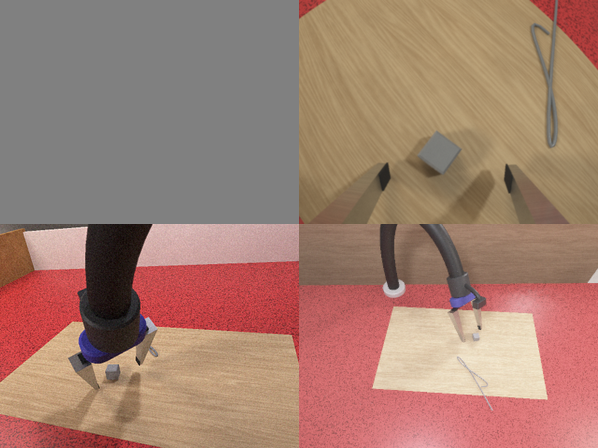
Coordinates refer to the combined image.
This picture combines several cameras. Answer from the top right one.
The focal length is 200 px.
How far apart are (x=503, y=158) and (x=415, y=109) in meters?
0.081

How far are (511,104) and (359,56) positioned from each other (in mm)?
143

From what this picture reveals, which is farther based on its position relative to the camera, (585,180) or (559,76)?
(559,76)

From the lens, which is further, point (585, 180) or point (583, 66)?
point (583, 66)

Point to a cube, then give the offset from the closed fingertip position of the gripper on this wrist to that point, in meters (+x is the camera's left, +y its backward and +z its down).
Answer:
(439,152), offset (0.004, 0.005, -0.015)

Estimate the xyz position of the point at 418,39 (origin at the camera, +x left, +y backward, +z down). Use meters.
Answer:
(0.029, -0.181, -0.067)

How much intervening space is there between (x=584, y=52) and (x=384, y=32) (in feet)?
0.751

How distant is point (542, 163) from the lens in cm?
15.8

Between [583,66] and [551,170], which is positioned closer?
[551,170]

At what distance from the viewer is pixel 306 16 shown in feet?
0.588

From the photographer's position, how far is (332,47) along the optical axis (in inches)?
6.72

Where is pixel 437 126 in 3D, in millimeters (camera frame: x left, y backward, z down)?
(9, -159, 11)

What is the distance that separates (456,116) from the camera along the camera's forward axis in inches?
6.42

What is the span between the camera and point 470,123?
16.3 cm

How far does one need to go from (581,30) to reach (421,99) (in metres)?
0.226

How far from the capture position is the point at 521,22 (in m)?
0.202

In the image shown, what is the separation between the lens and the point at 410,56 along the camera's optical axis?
17.5 centimetres

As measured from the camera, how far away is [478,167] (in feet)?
0.502
